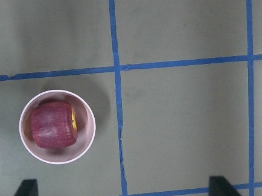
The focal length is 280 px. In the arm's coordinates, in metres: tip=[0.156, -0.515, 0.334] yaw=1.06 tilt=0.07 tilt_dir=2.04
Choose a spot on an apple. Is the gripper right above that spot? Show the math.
Apple: at (52, 125)
Spot straight below the gripper: (102, 108)
Offset right in the picture: about -0.078 m
Offset up in the picture: about -0.016 m
Picture right, in the arm's axes = (cos(yaw), sin(yaw)) = (cos(1.06), sin(1.06)) = (0.489, 0.872)
Picture up, in the arm's axes = (-sin(yaw), cos(yaw)) = (-0.872, 0.489)
Move = offset right * picture right + offset up * picture up = -0.078 * (0.489, 0.872) + (-0.016) * (-0.872, 0.489) = (-0.024, -0.076) m
Goal = tip + move = (0.156, -0.515) + (-0.024, -0.076) = (0.132, -0.591) m
Length of the move = sqrt((-0.024)^2 + (-0.076)^2) = 0.080 m
Lined up (within 0.02 m)? 0.080 >= 0.02, so no
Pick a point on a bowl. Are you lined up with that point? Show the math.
Bowl: at (88, 140)
Spot straight below the gripper: (102, 108)
Offset right in the picture: about -0.024 m
Offset up in the picture: about -0.049 m
Picture right, in the arm's axes = (cos(yaw), sin(yaw)) = (cos(1.06), sin(1.06)) = (0.489, 0.872)
Picture up, in the arm's axes = (-sin(yaw), cos(yaw)) = (-0.872, 0.489)
Move = offset right * picture right + offset up * picture up = -0.024 * (0.489, 0.872) + (-0.049) * (-0.872, 0.489) = (0.031, -0.045) m
Goal = tip + move = (0.156, -0.515) + (0.031, -0.045) = (0.187, -0.560) m
Length of the move = sqrt(0.031^2 + (-0.045)^2) = 0.055 m
Lined up (within 0.02 m)? 0.055 >= 0.02, so no
